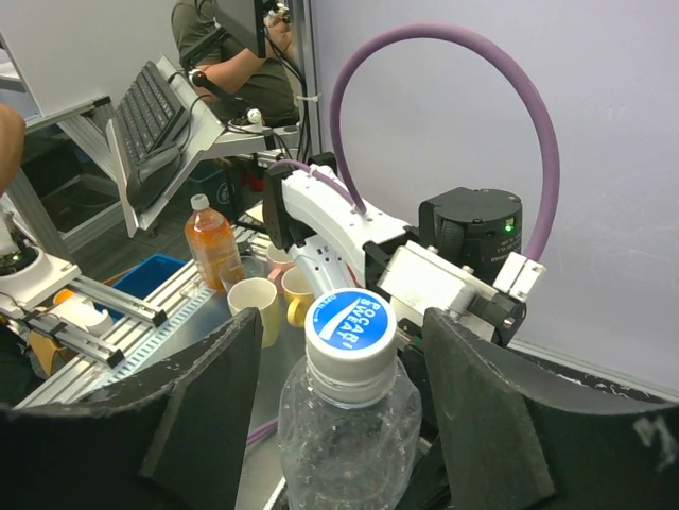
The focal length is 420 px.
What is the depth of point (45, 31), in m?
1.726
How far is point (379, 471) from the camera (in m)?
0.157
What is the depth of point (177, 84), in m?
0.662
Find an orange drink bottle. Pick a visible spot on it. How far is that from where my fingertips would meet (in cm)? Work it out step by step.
Where the fingertips would meet: at (338, 313), depth: about 14.9 cm
Orange drink bottle: at (211, 245), depth: about 80.5 cm
Ahead = object depth - fingertip depth = 80.5 - 14.9 = 65.6 cm
Right of the fingertips: about -25.4 cm
Down from the fingertips: about -4.6 cm
Total distance = sqrt(ahead^2 + right^2 + down^2) = sqrt(65.6^2 + (-25.4)^2 + (-4.6)^2) = 70.5 cm
